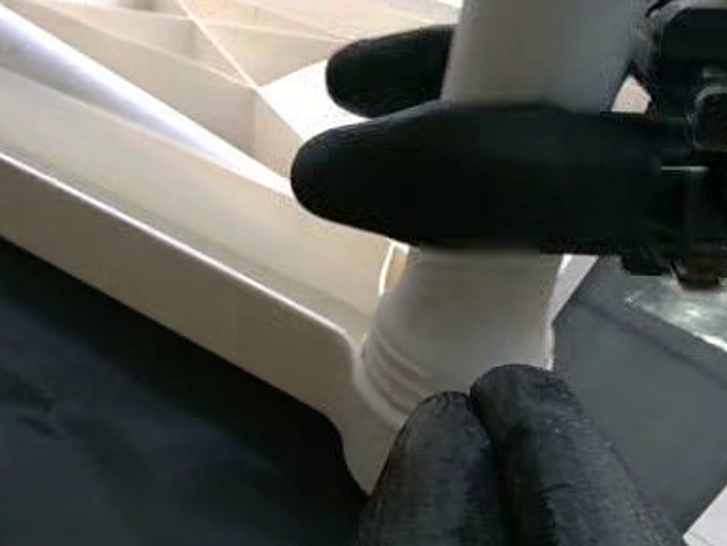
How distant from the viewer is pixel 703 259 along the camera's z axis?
0.471ft

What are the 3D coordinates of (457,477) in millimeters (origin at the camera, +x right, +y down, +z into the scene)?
(9, 19, 70)

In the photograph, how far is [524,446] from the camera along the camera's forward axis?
7.2 centimetres

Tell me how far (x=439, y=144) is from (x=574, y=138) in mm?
25

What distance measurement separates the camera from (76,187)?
0.770ft

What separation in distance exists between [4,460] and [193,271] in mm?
69

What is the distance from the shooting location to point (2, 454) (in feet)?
0.66

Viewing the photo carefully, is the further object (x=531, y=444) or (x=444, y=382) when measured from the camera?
(x=444, y=382)

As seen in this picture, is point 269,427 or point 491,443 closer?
point 491,443

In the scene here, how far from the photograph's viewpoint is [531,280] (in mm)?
152

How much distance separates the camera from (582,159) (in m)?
0.13

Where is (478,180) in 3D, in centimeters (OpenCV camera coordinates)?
(1.9, -1.5, 12.5)

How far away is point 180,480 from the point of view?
0.20m

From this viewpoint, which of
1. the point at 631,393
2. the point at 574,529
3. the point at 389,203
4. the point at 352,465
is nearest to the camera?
the point at 574,529

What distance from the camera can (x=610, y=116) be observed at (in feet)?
0.45

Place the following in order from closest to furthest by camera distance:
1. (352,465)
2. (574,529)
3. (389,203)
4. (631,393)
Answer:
(574,529), (389,203), (352,465), (631,393)

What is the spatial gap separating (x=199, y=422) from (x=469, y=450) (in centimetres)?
15.6

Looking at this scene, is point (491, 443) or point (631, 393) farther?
point (631, 393)

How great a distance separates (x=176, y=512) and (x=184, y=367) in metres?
0.05

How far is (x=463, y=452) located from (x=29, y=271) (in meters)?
0.21

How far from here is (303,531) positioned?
0.20 meters

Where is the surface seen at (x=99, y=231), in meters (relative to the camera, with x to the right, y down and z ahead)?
(-0.074, -0.011, 0.226)

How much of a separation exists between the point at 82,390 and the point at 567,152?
155 millimetres
